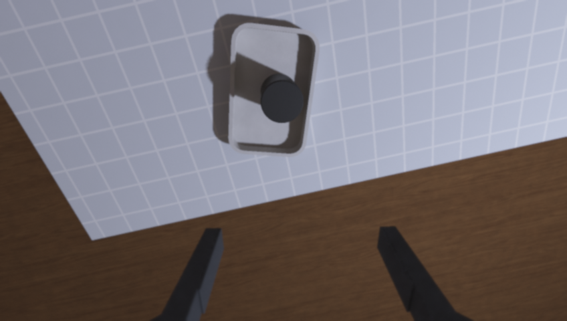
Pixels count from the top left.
Q: Which is the closer of the two, the tray at pixel (250, 75) or the cylinder at pixel (281, 98)?
A: The cylinder.
Q: Of the point at (509, 181) and the point at (117, 78), which has the smaller depth?
A: The point at (117, 78).
Q: what is distance of the point at (216, 150) to the camera
A: About 407 mm.
Q: Report the depth value at the point at (61, 103).
A: About 365 mm.
Q: The point at (249, 35) and the point at (329, 191): which is further from the camera?
A: The point at (329, 191).
Q: Along the viewing direction, how far away is the point at (504, 309)?
A: About 2019 mm.
Q: how far is the tray at pixel (250, 75) from the cylinder at pixel (281, 98) in real life
A: About 76 mm.
